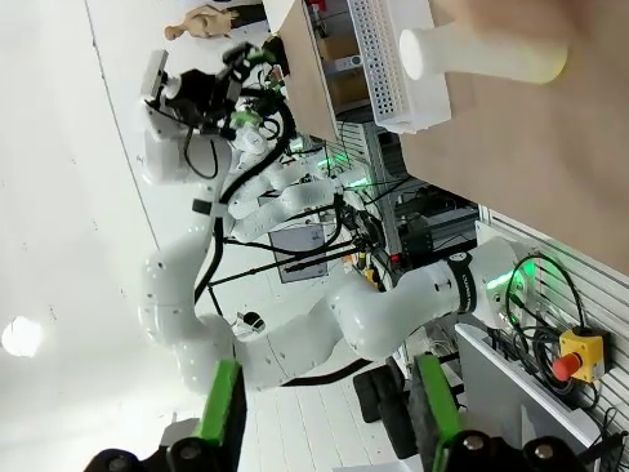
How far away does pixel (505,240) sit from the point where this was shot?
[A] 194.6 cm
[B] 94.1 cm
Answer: [B] 94.1 cm
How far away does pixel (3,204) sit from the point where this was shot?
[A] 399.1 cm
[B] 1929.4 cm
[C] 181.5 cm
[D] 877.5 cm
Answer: [A] 399.1 cm
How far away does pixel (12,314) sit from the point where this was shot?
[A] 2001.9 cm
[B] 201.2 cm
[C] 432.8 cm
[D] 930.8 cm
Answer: [C] 432.8 cm
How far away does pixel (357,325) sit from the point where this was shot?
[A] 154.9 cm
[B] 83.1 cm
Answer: [B] 83.1 cm
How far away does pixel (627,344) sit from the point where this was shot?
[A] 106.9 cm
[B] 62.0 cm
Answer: [B] 62.0 cm
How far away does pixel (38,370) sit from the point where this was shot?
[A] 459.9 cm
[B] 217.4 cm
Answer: [A] 459.9 cm
